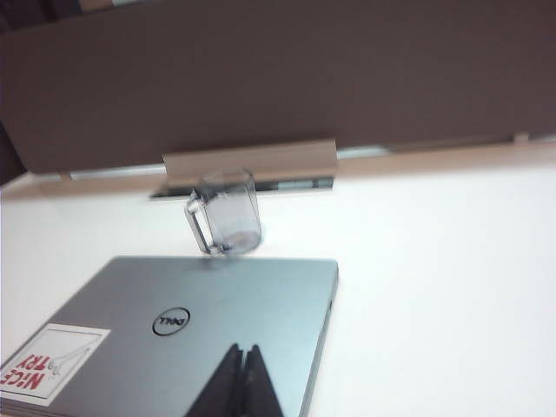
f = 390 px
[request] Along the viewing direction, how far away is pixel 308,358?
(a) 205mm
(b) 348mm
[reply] b
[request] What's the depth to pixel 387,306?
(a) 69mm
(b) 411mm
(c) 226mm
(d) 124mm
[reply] b
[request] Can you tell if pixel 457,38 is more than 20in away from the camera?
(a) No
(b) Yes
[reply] b
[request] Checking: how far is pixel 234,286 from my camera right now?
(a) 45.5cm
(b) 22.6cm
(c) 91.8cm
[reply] a
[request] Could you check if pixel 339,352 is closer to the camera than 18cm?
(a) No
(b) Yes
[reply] a
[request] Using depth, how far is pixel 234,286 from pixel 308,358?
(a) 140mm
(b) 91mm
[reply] a
